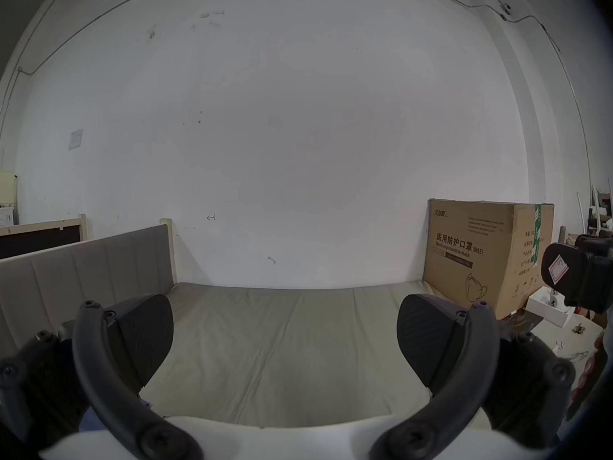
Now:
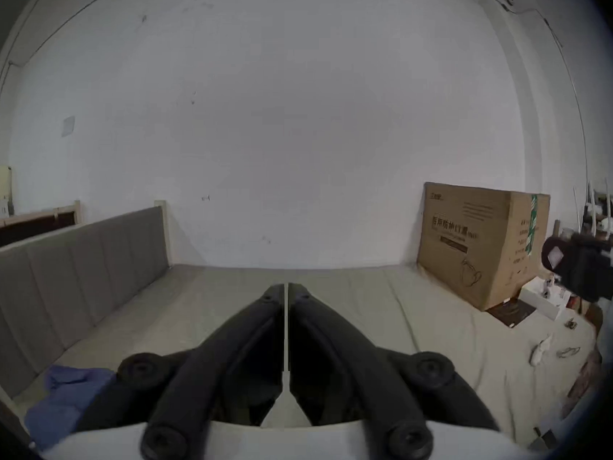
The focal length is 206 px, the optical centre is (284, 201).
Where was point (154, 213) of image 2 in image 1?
[159, 231]
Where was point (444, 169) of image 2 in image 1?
[448, 185]
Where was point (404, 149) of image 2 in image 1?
[407, 167]
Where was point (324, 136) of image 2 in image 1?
[327, 157]
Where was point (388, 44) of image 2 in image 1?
[389, 62]
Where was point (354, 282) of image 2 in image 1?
[359, 302]
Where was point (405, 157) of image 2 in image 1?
[409, 174]
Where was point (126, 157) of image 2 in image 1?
[132, 175]
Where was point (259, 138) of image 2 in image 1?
[264, 158]
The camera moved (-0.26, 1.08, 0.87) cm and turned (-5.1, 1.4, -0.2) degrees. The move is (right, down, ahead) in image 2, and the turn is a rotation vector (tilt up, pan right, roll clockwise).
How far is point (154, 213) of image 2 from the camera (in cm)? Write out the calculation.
Match in image 1: (159, 231)
Lens distortion: too large to triangulate
Depth by eye ≈ 94.3 cm
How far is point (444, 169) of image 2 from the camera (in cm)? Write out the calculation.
Match in image 1: (448, 185)
Lens distortion: too large to triangulate
Depth by eye ≈ 103.4 cm
